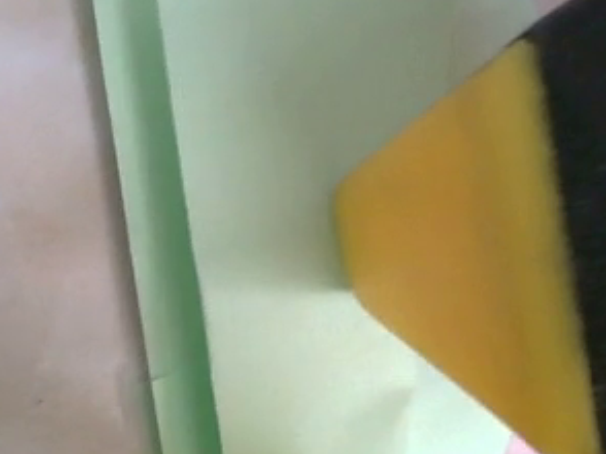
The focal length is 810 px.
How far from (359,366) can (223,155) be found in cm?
3.6

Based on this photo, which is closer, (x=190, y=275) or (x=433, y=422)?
(x=190, y=275)

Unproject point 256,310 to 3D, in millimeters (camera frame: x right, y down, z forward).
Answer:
(-6, 11, 103)

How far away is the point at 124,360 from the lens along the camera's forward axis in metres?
0.091

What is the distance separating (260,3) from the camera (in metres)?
0.106

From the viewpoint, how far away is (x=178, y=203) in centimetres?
9.7

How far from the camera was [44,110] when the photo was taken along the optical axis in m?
0.087

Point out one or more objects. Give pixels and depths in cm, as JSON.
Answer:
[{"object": "paper plane", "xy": [297, 168], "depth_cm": 10.9}]

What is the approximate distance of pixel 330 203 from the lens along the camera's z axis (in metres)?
0.113

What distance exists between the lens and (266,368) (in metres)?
0.104

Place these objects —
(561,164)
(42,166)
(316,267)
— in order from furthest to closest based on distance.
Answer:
(316,267) → (42,166) → (561,164)

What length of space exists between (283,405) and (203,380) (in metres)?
0.013

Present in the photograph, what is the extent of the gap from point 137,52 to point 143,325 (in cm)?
3.1

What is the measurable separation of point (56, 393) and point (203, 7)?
4.8 cm

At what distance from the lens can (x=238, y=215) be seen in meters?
0.103

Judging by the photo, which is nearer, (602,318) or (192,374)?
(602,318)

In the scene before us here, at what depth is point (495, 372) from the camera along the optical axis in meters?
0.064

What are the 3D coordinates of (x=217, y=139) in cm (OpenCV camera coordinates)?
(-1.0, -1.1, 10.1)
